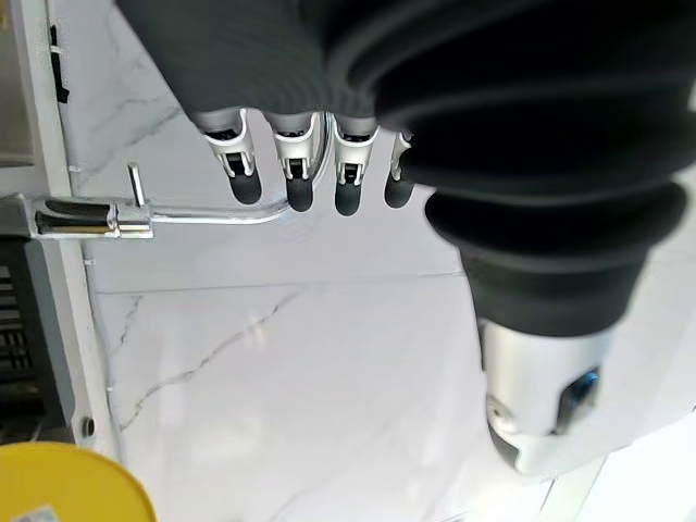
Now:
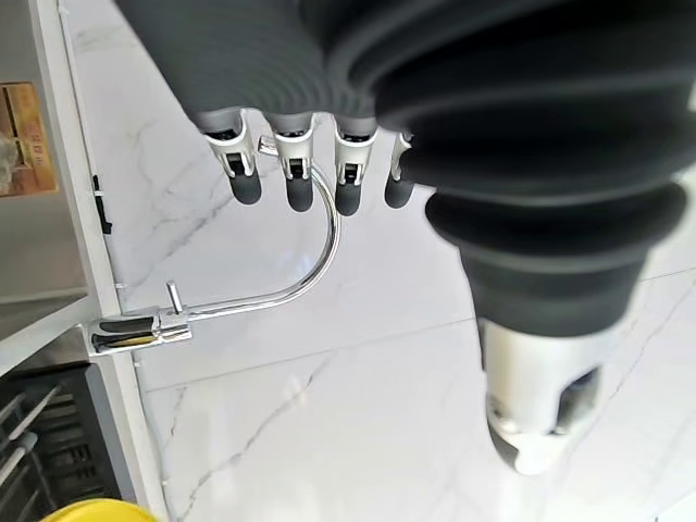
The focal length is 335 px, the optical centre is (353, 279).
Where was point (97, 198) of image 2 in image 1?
[53, 55]
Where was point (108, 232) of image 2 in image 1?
[63, 100]
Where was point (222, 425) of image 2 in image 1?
[177, 340]
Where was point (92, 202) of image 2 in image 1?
[48, 60]
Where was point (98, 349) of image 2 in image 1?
[42, 229]
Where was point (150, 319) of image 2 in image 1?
[106, 207]
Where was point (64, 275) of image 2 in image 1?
[7, 136]
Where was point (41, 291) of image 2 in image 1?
out of view
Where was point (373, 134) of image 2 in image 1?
on the gripper
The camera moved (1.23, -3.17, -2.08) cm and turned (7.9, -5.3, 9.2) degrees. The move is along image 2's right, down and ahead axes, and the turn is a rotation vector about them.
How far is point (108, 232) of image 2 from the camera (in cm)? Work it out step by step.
Same point in image 1: (63, 100)
Lens distortion: small
With the camera's turn undone = (63, 100) rotated by (-7.9, 5.3, -9.2) degrees = (108, 205)
Shift in y = 205 - 232 = -27 px
Pixels from centre = 205 - 279 = -74 px
Depth = (focal length × move down - pixels from centre × move ahead) / shift = (335 × (-3.17) - (-74) × (-2.08)) / (-27) = (-1061.95 - 153.92) / (-27) = -1215.87 / (-27) = 45.0 cm
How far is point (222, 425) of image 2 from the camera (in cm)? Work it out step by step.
Same point in image 1: (177, 340)
Lens distortion: small
With the camera's turn undone = (177, 340) rotated by (-7.9, 5.3, -9.2) degrees = (224, 411)
Shift in y = 411 - 425 = -14 px
Pixels from centre = 411 - 279 = 132 px
Depth = (focal length × move down - pixels from centre × move ahead) / shift = (335 × (-3.17) - 132 × (-2.08)) / (-14) = (-1061.95 - (-274.56)) / (-14) = -787.39 / (-14) = 56.2 cm
